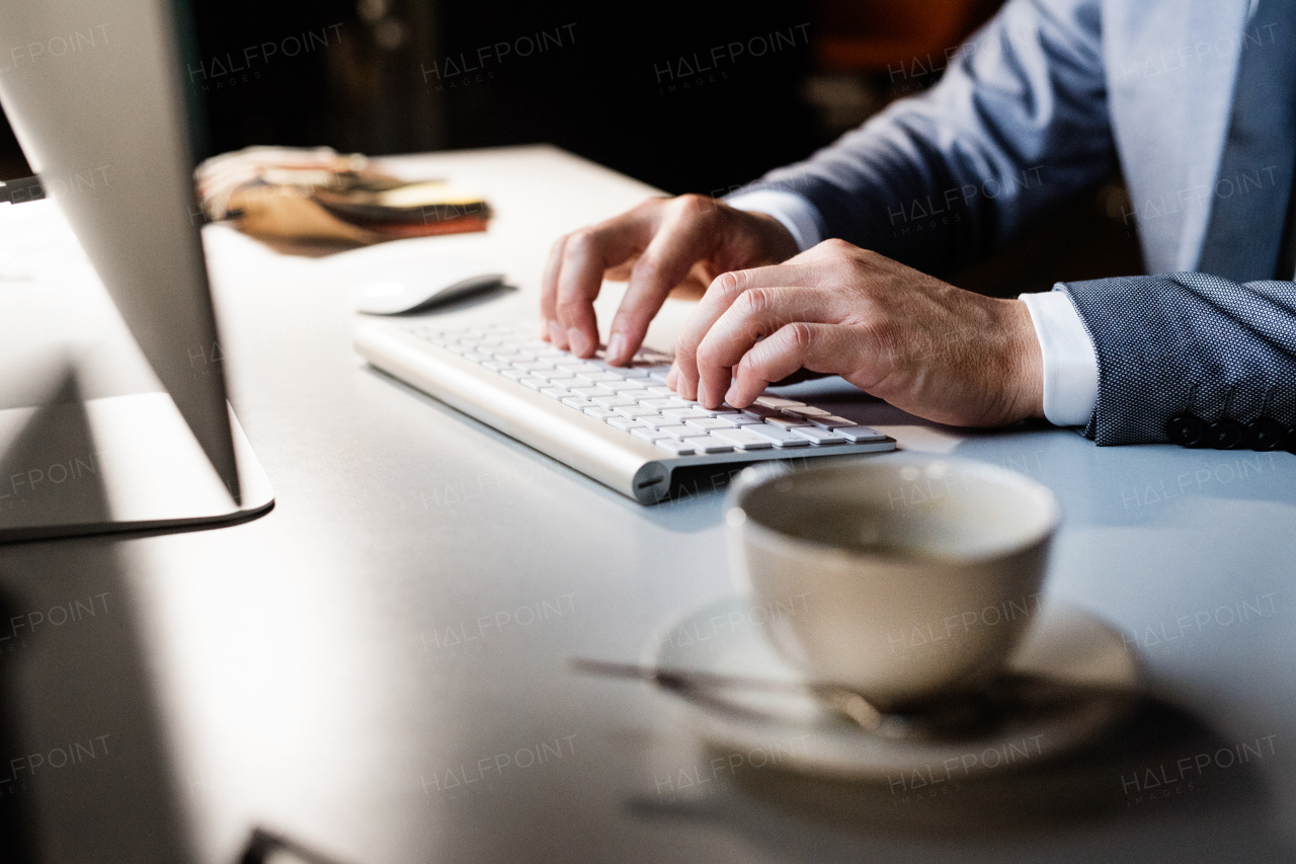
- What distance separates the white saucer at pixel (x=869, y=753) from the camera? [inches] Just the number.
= 18.8
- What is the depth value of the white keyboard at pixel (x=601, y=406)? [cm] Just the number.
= 70.6
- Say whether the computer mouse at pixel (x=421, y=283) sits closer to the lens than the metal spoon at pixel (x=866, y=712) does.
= no
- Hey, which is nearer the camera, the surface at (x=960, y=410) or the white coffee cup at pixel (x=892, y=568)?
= white coffee cup at pixel (x=892, y=568)
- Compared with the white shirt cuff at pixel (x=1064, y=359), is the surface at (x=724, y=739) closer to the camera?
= yes
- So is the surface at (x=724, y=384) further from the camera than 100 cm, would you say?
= no
